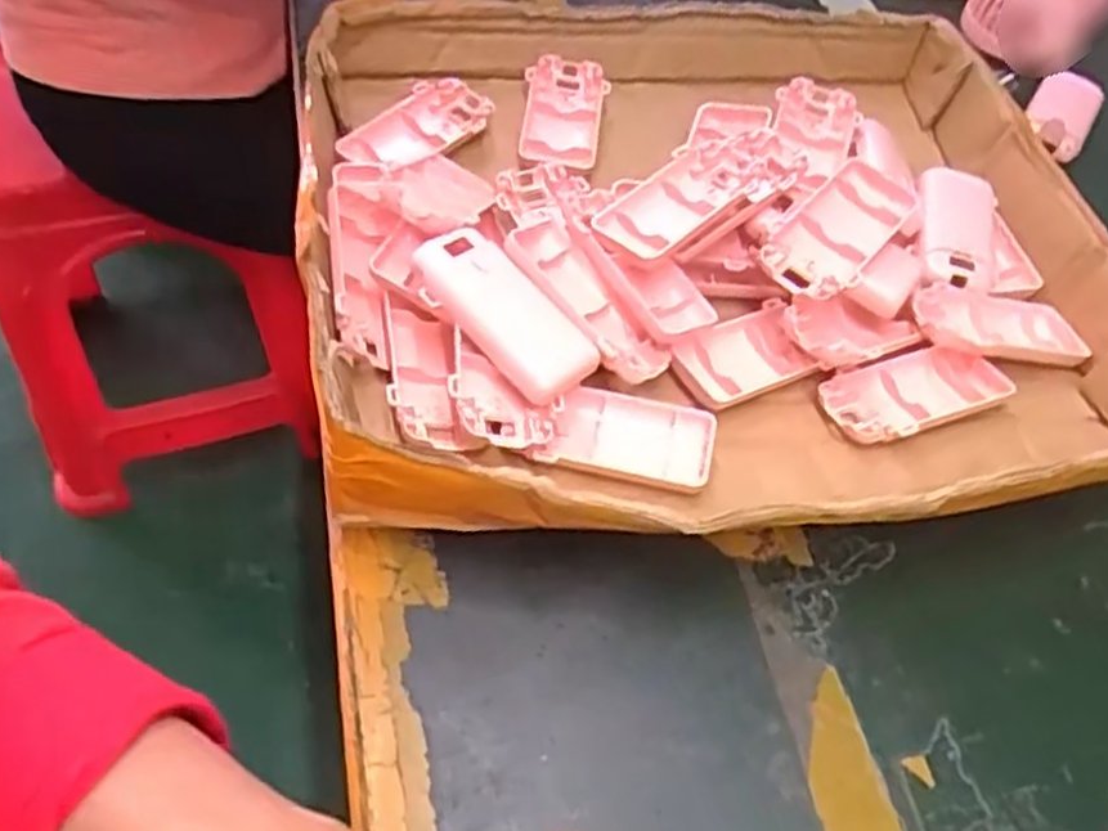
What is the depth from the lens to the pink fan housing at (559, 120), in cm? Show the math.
Opposite edges: (585, 60), (566, 167)
Physical size parallel to the image plane ≈ 6.6 cm
Size in the image = √((585 − 566)² + (167 − 60)²) = 109 px
Focal length ≈ 950 px
Distance = focal length × physical size ÷ size in the image = 950 × 6.6 ÷ 109 = 57.5 cm
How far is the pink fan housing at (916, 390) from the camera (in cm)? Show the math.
Opposite edges: (828, 417), (998, 368)
Physical size parallel to the image plane ≈ 8.9 cm
Size in the image = √((998 − 828)² + (417 − 368)²) = 177 px
Distance = focal length × physical size ÷ size in the image = 950 × 8.9 ÷ 177 = 47.8 cm
